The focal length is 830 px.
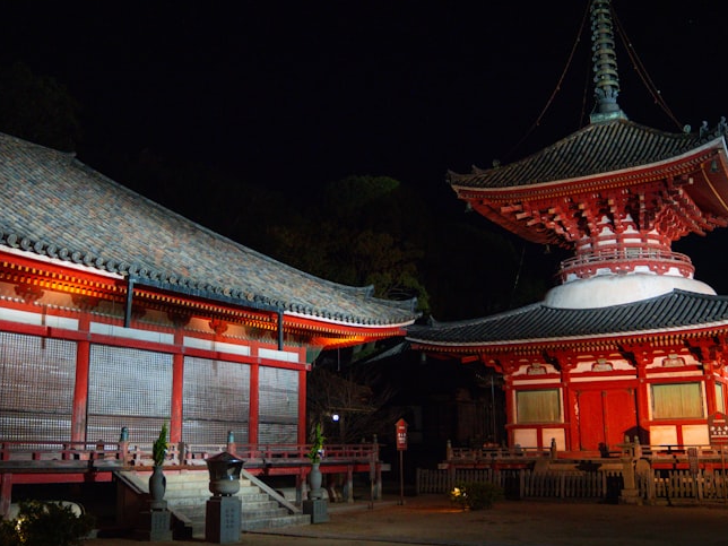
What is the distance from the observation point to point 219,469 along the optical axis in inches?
562

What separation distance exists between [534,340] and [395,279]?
16.5m

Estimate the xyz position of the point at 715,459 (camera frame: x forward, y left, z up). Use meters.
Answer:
(23.71, -9.71, -5.16)

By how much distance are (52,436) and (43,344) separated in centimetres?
196

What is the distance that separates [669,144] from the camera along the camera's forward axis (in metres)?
27.5

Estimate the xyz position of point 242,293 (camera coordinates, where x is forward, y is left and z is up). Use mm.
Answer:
(19998, 2940, -491)

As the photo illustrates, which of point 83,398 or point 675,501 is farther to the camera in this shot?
point 675,501

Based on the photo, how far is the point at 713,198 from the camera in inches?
1156

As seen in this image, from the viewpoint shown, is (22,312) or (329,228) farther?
(329,228)

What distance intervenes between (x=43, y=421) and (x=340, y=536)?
6687mm

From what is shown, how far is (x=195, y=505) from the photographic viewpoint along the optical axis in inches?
675

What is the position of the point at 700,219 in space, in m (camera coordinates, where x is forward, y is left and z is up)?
(31.37, -12.42, 1.98)

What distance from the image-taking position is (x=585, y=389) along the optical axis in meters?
27.9

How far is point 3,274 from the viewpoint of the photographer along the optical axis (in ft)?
51.8

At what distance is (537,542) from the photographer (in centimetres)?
1462

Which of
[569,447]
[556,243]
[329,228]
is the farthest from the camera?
[329,228]

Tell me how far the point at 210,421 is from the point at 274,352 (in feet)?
9.87

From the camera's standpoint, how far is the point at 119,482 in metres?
16.5

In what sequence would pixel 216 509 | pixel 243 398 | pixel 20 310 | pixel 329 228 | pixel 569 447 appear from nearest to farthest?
pixel 216 509, pixel 20 310, pixel 243 398, pixel 569 447, pixel 329 228

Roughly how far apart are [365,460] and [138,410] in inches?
318

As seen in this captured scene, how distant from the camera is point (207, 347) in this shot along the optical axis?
2122cm

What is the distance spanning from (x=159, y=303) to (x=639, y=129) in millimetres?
19233

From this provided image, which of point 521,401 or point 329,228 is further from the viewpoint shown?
point 329,228
